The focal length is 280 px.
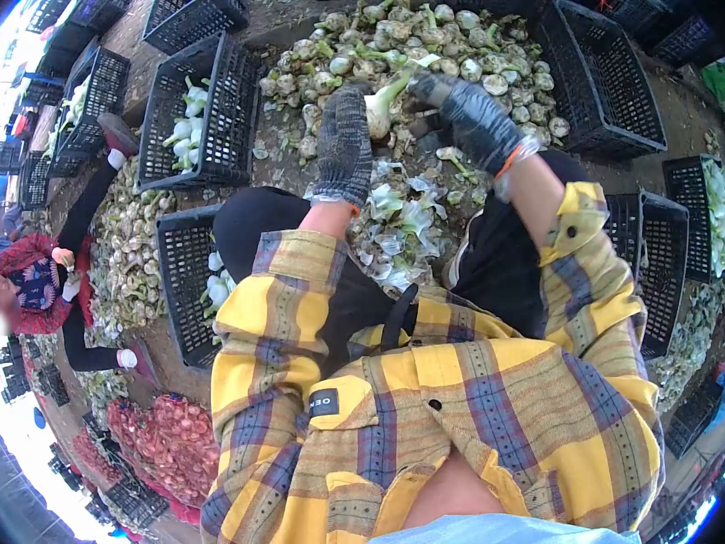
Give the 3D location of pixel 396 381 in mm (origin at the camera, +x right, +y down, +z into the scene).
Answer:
(33, 105, 249)

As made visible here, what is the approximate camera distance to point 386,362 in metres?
0.277

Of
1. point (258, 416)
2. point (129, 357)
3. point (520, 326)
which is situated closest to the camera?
point (258, 416)

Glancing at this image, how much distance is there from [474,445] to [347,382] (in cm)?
13.1

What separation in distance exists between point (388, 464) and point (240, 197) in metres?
0.325

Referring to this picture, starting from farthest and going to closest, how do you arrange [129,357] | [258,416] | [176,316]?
[129,357]
[176,316]
[258,416]

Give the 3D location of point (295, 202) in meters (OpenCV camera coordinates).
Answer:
(-0.083, -0.086, 0.329)

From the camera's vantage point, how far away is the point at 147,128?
1.840 ft

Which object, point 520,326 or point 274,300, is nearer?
point 274,300

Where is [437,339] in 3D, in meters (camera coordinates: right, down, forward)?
(0.100, 0.090, 0.354)

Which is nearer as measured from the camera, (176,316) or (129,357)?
(176,316)

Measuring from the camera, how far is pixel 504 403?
0.204 m

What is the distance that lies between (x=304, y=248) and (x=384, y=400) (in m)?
0.164

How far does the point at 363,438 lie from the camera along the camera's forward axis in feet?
0.661

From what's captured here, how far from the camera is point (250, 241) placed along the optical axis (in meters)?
0.325

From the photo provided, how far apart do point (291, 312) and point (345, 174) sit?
146 mm

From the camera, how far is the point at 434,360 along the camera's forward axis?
0.267 metres

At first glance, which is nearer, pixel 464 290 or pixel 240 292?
pixel 240 292

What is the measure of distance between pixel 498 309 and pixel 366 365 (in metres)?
0.221

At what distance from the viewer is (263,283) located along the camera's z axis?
0.259 meters

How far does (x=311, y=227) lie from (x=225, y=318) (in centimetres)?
12.7

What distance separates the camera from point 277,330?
24.7 centimetres

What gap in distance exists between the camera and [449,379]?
24.0cm
